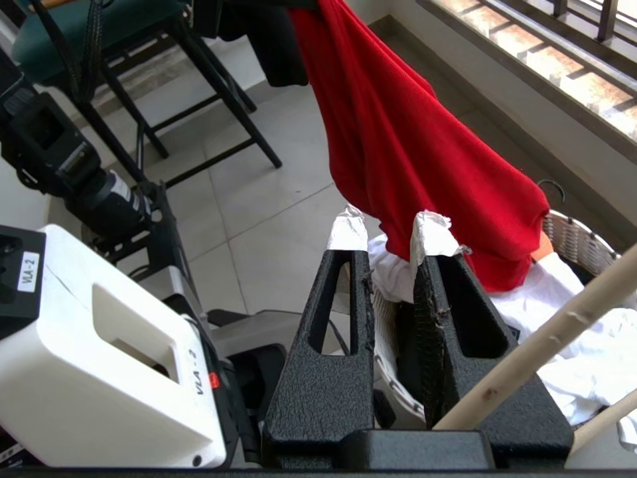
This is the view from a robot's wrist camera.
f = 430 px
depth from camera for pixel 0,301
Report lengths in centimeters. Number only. 31.3
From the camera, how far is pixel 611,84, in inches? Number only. 31.1
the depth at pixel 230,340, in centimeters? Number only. 83.9
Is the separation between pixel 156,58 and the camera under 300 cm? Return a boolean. True
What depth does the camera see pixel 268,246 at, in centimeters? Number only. 129.0
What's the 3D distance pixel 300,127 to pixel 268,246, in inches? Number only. 19.9
